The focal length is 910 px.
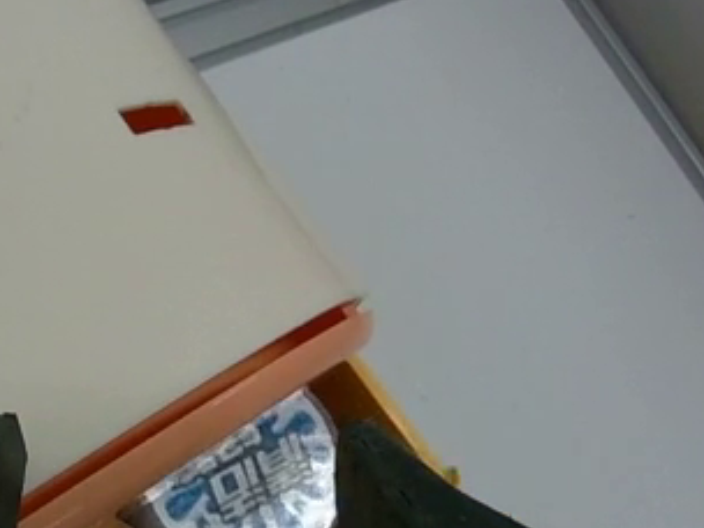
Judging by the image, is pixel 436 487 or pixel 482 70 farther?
pixel 482 70

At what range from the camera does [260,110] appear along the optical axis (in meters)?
0.515

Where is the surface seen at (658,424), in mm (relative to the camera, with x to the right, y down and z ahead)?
(176, 94, 553)

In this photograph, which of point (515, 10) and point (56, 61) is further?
point (515, 10)

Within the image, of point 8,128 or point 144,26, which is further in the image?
point 144,26

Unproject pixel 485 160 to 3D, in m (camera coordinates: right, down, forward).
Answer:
(0.078, -0.061, 0.573)

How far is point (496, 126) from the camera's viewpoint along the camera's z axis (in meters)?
0.589

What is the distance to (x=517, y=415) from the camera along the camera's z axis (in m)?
0.511

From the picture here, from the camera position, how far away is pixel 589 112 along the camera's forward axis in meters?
0.631

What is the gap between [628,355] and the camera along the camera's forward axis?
0.563m

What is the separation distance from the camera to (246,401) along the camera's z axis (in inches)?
6.84

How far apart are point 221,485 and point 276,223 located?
2.80 inches

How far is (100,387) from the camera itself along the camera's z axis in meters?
0.154

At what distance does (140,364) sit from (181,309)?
0.049ft

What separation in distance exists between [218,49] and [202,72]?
0.026m

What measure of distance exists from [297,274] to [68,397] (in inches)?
2.37

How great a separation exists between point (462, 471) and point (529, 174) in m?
0.199

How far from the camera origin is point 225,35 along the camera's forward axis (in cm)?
53.5

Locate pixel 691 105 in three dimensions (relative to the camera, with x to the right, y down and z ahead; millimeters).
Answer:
(250, -117, 732)

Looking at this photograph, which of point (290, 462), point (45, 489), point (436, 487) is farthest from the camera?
point (290, 462)

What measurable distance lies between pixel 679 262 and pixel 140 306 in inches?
20.04

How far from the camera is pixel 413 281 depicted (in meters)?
0.516

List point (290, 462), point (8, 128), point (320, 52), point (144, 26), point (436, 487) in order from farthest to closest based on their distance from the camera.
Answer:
point (320, 52)
point (290, 462)
point (144, 26)
point (8, 128)
point (436, 487)
